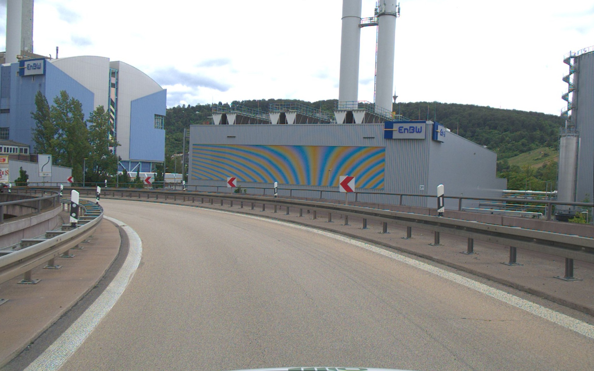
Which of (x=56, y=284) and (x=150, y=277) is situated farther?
(x=150, y=277)

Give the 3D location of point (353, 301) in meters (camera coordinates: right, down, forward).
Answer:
(0.67, 1.46, 6.43)

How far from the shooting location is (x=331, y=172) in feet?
211

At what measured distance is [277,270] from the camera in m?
8.78

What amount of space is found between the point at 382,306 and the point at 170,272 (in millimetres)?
4263

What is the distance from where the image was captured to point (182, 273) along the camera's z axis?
8.66 meters

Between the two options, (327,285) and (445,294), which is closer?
(445,294)

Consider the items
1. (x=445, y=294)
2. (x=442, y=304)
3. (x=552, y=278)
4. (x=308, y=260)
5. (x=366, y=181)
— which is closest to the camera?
(x=442, y=304)

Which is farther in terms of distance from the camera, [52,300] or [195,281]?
[195,281]

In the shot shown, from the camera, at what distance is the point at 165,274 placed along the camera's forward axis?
28.2 feet

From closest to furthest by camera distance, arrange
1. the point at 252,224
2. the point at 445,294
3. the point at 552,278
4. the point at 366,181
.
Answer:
1. the point at 445,294
2. the point at 552,278
3. the point at 252,224
4. the point at 366,181

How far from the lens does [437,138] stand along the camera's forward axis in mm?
59598

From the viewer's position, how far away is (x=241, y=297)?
6769mm

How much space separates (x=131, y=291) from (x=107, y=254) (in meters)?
3.94

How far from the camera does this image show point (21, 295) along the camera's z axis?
6.45 m

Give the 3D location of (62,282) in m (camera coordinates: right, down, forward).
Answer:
(-3.62, 1.44, 7.57)

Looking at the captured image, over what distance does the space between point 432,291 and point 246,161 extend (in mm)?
64488

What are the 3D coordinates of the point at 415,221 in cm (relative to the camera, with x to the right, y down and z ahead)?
(260, 85, 1146)

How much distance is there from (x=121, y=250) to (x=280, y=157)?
185 ft

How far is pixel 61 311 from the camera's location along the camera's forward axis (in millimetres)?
5942

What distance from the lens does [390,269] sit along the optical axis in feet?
28.3

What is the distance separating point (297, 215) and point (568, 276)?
1447 centimetres

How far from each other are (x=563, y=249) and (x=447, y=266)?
2.17 m
